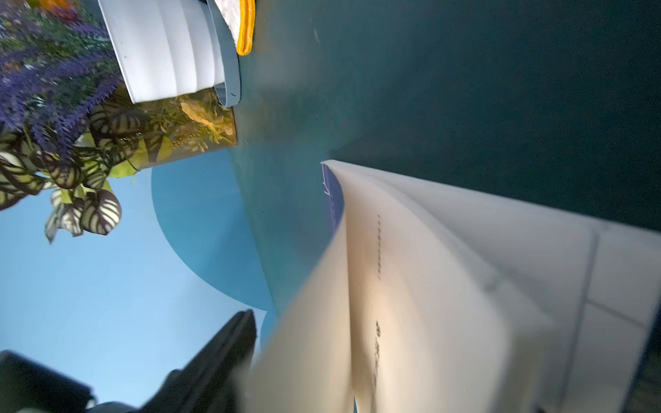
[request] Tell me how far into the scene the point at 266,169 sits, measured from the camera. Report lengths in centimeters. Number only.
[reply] 30.1
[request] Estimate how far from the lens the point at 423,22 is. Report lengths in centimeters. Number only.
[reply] 7.8
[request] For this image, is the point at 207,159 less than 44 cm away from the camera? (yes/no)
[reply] No.
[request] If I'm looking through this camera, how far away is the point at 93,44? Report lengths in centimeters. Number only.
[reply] 24.4
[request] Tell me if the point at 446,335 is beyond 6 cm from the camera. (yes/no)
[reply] Yes.
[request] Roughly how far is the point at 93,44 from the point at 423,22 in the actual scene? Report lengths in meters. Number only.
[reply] 0.341
